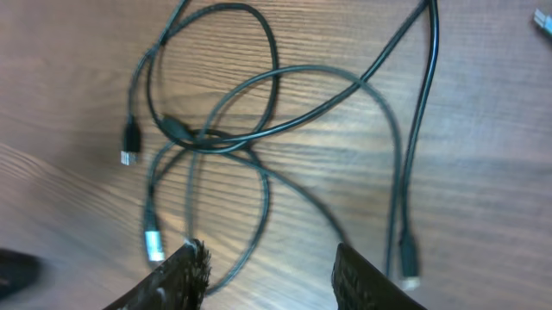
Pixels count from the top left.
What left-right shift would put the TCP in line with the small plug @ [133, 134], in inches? left by 5.5 inches
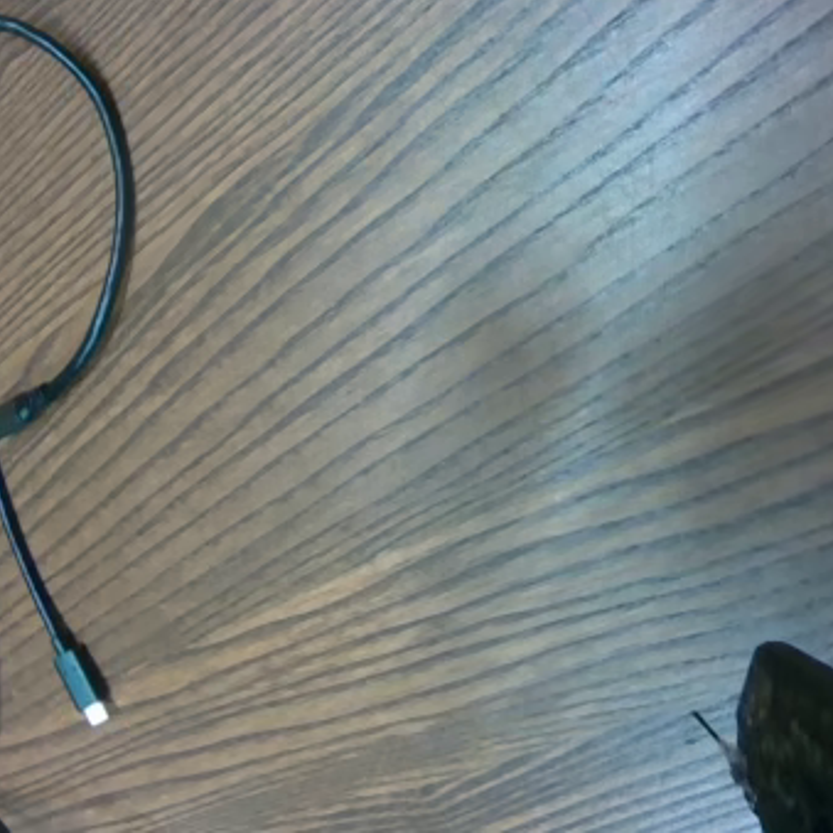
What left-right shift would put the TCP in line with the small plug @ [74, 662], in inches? left by 4.3 inches
